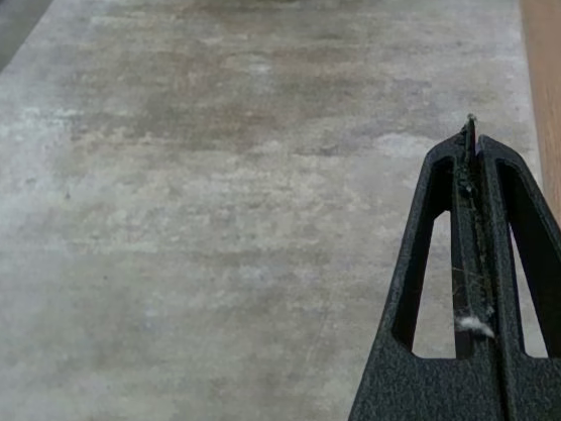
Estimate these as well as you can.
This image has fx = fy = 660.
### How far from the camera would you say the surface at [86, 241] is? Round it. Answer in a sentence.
The depth at the surface at [86, 241] is 1.5 metres.

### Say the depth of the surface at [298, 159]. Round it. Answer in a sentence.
Seen from the camera, the surface at [298, 159] lies at a depth of 1.6 metres.

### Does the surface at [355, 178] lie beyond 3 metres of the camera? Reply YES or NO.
NO.

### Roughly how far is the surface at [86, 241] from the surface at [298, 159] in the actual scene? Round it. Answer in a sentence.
Taking depth into account, the surface at [86, 241] and the surface at [298, 159] are 0.5 metres apart.

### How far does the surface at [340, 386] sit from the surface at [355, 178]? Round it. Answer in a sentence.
A straight line from the surface at [355, 178] to the surface at [340, 386] would be 0.5 metres long.

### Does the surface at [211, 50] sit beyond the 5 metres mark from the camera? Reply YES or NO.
NO.

